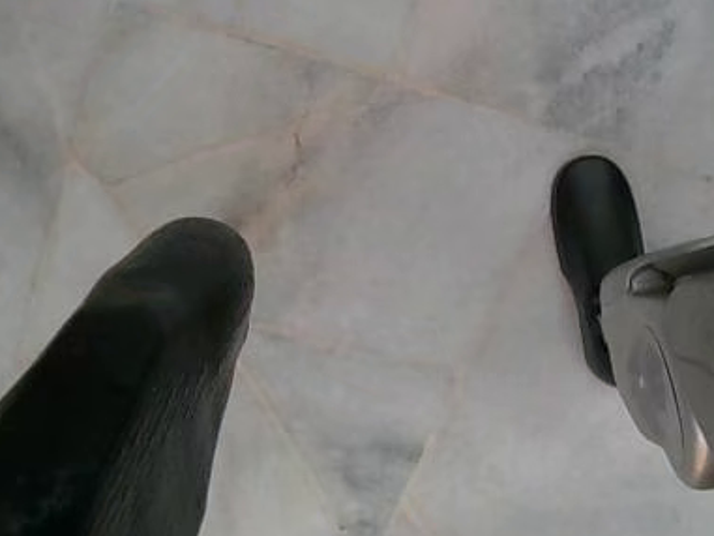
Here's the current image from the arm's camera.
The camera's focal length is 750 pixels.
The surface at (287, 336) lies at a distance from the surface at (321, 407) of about 0.07 m.
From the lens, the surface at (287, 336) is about 0.65 m away.
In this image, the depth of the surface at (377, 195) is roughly 0.62 m.
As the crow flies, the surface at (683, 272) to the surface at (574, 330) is 0.31 m.
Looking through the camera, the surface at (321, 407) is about 0.65 m away.
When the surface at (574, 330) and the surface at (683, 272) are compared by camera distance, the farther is the surface at (574, 330).
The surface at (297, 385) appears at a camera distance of 0.65 m.
